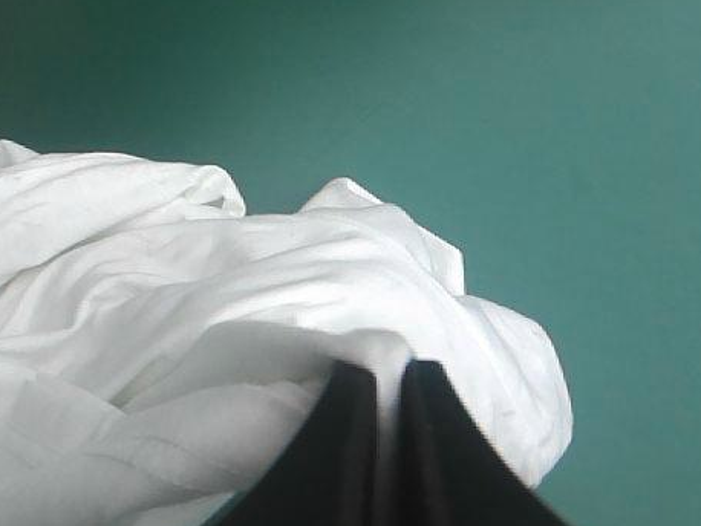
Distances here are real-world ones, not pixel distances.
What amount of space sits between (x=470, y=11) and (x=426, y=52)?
3.9 centimetres

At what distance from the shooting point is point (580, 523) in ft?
1.20

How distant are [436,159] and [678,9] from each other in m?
0.18

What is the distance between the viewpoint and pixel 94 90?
14.86 inches

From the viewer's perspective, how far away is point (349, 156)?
390mm

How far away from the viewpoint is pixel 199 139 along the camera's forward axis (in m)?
0.38

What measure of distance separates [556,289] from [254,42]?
205 millimetres

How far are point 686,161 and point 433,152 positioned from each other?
0.477 ft

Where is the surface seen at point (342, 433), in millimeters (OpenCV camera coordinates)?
(-1, 21, 95)

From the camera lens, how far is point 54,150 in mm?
370

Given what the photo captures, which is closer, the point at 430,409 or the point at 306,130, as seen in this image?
the point at 430,409

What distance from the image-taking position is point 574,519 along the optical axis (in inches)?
14.40

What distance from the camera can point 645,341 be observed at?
39.1cm

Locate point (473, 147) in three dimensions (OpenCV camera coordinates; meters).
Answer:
(0.066, -0.062, 0.402)

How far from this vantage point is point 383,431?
111mm

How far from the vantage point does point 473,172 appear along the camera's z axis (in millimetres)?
399

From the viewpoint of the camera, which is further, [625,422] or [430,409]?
[625,422]

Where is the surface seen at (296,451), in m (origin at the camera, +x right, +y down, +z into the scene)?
(-0.006, 0.022, 0.091)

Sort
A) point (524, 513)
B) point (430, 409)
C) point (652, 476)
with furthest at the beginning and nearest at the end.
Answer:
point (652, 476) > point (430, 409) > point (524, 513)

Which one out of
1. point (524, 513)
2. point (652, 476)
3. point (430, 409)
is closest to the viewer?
point (524, 513)

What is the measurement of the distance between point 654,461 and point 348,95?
0.24 meters

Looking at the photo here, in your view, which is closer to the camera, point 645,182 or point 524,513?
point 524,513

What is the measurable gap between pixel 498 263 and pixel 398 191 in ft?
0.21
